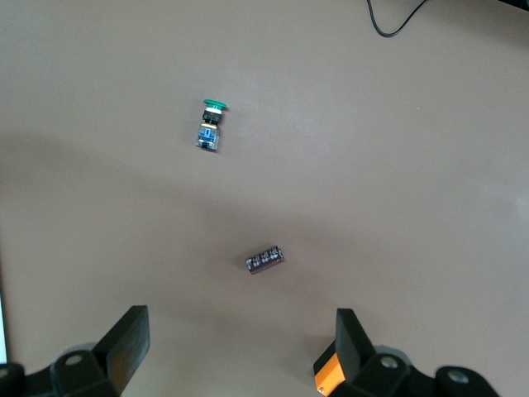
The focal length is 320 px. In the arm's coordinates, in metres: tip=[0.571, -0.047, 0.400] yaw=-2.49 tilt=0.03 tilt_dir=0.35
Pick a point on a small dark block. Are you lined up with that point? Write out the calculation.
Small dark block: pixel (269, 258)
Where the gripper would land: (266, 209)
Error right in the picture ~ 0.005 m
Error up in the picture ~ -0.083 m
Picture right, in the arm's axes = (cos(yaw), sin(yaw)) = (cos(-2.49), sin(-2.49)) = (-0.795, -0.606)
Picture up, in the arm's axes = (-sin(yaw), cos(yaw)) = (0.606, -0.795)
Move = error right * picture right + error up * picture up = 0.005 * (-0.795, -0.606) + (-0.083) * (0.606, -0.795) = (-0.054, 0.063) m
Goal = tip + move = (0.571, -0.047) + (-0.054, 0.063) = (0.517, 0.016) m
Length of the move = sqrt((-0.054)**2 + 0.063**2) = 0.083 m
Lined up (within 0.02 m)? 0.083 >= 0.02, so no
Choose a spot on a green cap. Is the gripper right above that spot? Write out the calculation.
Green cap: pixel (212, 103)
Where the gripper would land: (266, 209)
Error right in the picture ~ -0.083 m
Error up in the picture ~ 0.178 m
Picture right, in the arm's axes = (cos(yaw), sin(yaw)) = (cos(-2.49), sin(-2.49)) = (-0.795, -0.606)
Picture up, in the arm's axes = (-sin(yaw), cos(yaw)) = (0.606, -0.795)
Move = error right * picture right + error up * picture up = -0.083 * (-0.795, -0.606) + 0.178 * (0.606, -0.795) = (0.174, -0.091) m
Goal = tip + move = (0.571, -0.047) + (0.174, -0.091) = (0.745, -0.138) m
Length of the move = sqrt(0.174**2 + (-0.091)**2) = 0.196 m
Lined up (within 0.02 m)? 0.196 >= 0.02, so no
